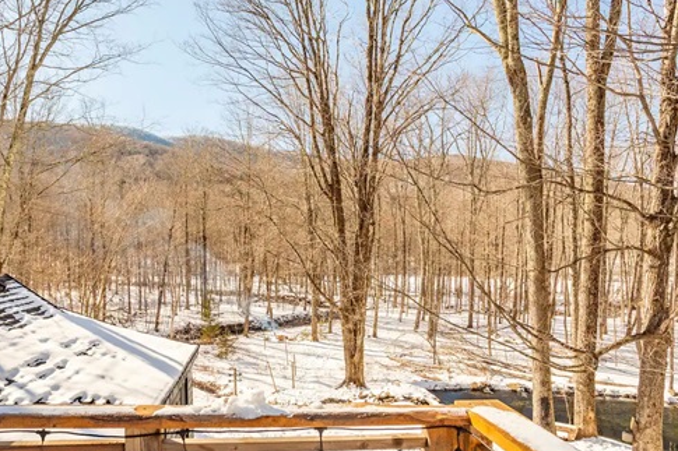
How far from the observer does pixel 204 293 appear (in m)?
25.9

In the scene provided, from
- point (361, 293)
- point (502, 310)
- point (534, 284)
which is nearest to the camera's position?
point (502, 310)

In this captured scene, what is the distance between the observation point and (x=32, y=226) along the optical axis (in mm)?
17717

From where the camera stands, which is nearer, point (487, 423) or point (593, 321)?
point (487, 423)

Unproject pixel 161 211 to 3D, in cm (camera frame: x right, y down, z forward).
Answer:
(-1123, -88, 2669)

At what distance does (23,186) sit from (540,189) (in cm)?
1281

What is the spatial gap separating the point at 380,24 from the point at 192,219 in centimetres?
1974

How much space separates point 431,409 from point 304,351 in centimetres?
1576

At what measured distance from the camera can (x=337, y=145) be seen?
8.97 meters

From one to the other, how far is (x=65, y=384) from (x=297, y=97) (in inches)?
292

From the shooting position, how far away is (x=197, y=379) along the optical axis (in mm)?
13798

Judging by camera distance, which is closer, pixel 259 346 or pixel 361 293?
pixel 361 293

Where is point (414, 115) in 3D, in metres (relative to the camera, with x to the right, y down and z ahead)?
(1.37, -2.01, 8.04)

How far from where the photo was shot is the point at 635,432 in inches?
242

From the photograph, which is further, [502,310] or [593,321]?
[593,321]

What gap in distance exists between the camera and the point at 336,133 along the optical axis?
889 cm

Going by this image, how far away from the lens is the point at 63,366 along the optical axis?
578cm

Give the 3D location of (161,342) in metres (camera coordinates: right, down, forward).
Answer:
(-3.40, 2.25, 8.00)

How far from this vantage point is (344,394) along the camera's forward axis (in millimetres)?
8916

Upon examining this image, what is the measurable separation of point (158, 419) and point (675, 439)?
12.5m

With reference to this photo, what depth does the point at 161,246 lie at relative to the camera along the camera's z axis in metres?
27.9

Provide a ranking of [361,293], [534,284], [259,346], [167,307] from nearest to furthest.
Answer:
1. [534,284]
2. [361,293]
3. [259,346]
4. [167,307]

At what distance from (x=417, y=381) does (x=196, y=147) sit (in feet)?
64.3
